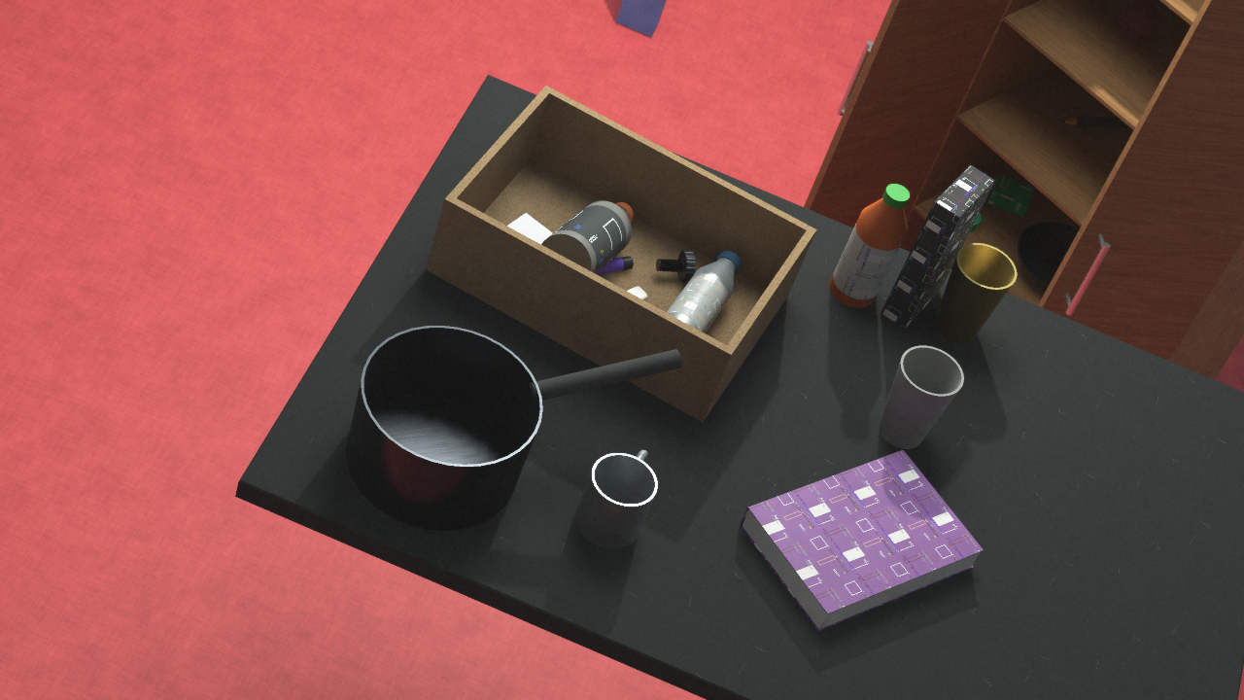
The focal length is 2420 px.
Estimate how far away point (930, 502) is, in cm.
279.5
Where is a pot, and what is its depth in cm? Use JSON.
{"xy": [456, 421], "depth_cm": 273.6}
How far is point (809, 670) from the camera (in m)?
2.629
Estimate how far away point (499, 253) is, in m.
2.818
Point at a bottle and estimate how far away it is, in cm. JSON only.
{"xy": [871, 249], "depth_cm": 296.0}
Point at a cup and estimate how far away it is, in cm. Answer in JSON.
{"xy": [919, 395], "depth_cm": 280.7}
